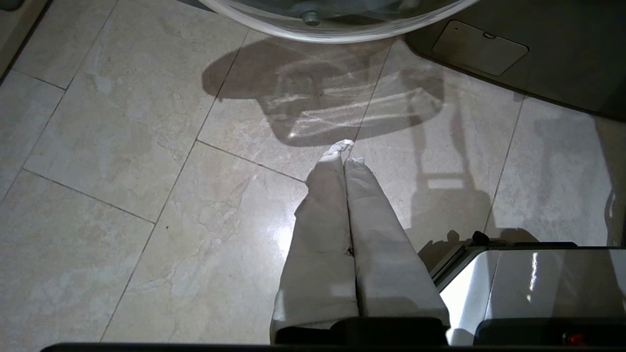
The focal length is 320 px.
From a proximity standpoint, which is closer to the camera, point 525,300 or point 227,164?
point 525,300

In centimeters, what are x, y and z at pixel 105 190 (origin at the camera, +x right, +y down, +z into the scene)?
(-45.8, 2.1, 70.5)

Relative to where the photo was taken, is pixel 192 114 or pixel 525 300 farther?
pixel 192 114

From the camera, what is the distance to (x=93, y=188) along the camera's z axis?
70.6 centimetres

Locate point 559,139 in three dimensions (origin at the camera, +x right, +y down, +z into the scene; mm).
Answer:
(568, -98, 726)

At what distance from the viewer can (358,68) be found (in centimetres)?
75.6

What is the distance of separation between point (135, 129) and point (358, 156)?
513 millimetres

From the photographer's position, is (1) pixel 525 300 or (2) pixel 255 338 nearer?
(1) pixel 525 300

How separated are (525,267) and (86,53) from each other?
989 mm

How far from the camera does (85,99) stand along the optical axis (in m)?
0.740

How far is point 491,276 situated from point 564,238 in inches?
15.68

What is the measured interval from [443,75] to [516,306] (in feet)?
1.755

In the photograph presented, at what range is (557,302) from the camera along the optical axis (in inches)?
16.75

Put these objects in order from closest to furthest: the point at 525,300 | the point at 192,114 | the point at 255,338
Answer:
the point at 525,300 < the point at 255,338 < the point at 192,114

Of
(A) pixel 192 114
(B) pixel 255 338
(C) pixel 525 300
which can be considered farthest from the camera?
(A) pixel 192 114

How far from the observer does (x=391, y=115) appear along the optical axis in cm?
73.6

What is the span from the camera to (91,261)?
2.238 ft

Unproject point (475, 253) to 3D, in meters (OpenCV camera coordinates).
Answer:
(0.225, 0.099, 0.438)

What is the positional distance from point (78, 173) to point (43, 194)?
0.088 m

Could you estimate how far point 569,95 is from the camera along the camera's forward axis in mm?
693

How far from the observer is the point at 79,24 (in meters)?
0.771

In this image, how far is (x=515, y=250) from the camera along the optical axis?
435 mm

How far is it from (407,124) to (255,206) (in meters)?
0.392
